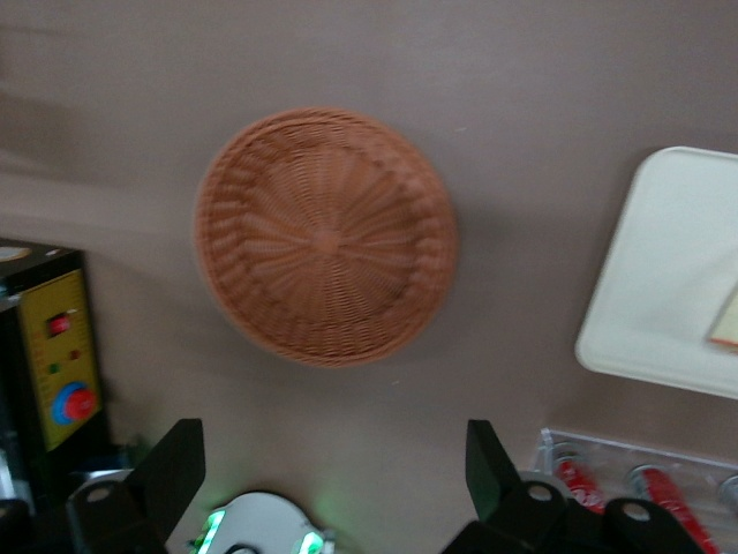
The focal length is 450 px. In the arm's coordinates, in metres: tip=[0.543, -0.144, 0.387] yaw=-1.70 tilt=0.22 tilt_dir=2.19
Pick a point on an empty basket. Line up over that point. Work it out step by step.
Empty basket: at (325, 237)
Spot straight below the gripper: (412, 227)
Offset right in the picture ~ -0.103 m
Offset up in the picture ~ -0.013 m
Picture right, in the arm's axes = (cos(yaw), sin(yaw)) = (cos(-1.70), sin(-1.70)) = (-0.129, -0.992)
Picture up, in the arm's axes = (-sin(yaw), cos(yaw)) = (0.992, -0.129)
Move = offset right * picture right + offset up * picture up = -0.103 * (-0.129, -0.992) + (-0.013) * (0.992, -0.129) = (0.000, 0.104) m
New position = tip + move = (0.543, -0.144) + (0.000, 0.104) = (0.543, -0.040) m
Length of the move = sqrt(0.000**2 + 0.104**2) = 0.104 m
Lined up before the move (within 0.02 m)? 0.104 >= 0.02, so no
